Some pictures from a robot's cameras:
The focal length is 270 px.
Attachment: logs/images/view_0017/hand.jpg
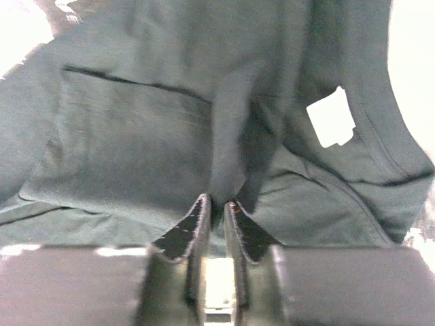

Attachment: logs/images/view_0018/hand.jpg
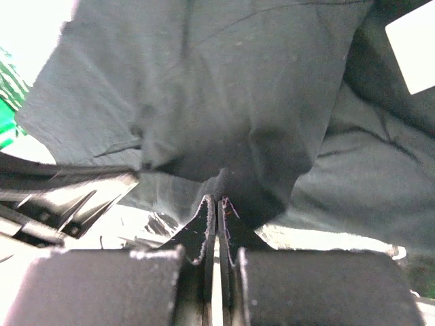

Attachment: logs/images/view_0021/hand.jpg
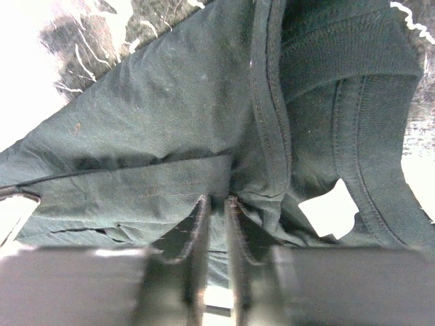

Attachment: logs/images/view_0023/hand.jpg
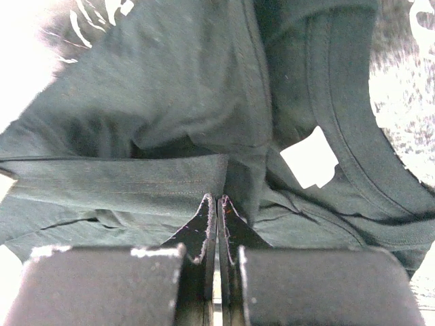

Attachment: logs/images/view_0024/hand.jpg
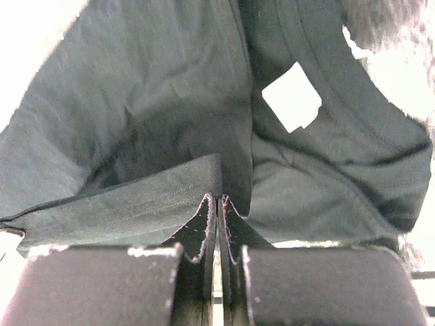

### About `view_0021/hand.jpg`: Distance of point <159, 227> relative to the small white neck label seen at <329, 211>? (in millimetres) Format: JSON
{"result_mm": 153}

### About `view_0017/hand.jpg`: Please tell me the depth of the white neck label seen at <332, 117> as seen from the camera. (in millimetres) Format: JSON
{"result_mm": 182}

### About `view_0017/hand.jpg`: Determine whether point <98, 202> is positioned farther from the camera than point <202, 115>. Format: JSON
{"result": true}

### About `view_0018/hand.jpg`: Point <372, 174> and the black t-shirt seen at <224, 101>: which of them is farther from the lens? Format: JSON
{"result": "black t-shirt seen at <224, 101>"}

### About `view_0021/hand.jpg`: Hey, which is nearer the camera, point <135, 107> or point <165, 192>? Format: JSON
{"result": "point <135, 107>"}

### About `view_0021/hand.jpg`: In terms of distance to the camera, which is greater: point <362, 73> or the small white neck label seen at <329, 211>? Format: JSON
{"result": "small white neck label seen at <329, 211>"}

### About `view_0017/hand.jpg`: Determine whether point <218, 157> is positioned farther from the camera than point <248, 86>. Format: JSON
{"result": true}

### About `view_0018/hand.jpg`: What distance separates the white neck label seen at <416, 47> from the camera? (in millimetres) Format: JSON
{"result_mm": 103}

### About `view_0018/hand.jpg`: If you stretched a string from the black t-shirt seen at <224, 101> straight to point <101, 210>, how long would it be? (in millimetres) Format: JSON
{"result_mm": 158}

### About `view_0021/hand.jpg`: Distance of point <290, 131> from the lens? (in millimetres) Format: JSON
{"result_mm": 132}

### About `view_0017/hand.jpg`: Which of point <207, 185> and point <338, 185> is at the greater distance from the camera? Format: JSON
{"result": "point <207, 185>"}

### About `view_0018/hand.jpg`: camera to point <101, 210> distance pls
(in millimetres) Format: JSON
{"result_mm": 250}

